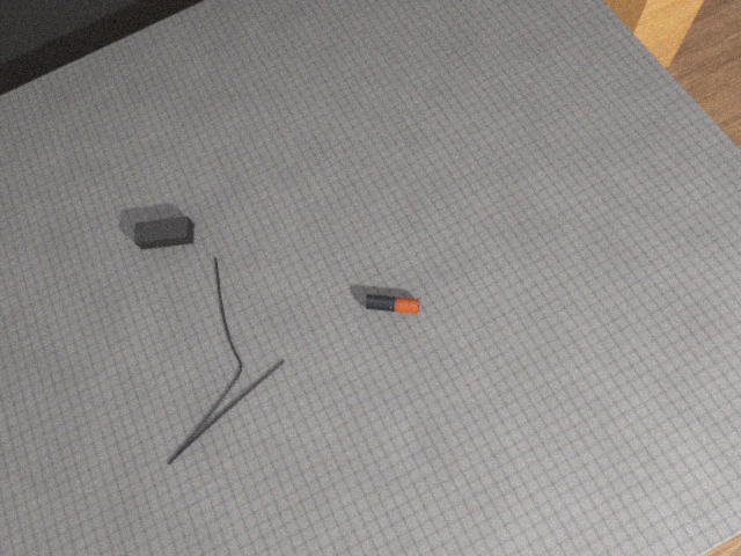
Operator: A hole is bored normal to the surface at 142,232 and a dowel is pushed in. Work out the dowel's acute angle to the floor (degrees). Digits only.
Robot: 90
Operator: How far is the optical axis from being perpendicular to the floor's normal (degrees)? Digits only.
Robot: 68
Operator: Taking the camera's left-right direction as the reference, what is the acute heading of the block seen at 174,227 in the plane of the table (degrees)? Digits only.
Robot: 5
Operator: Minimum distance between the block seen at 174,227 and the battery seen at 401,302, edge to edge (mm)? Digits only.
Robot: 253
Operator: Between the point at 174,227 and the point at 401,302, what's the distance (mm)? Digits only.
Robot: 321
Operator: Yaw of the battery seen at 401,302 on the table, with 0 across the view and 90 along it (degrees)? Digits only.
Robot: 8
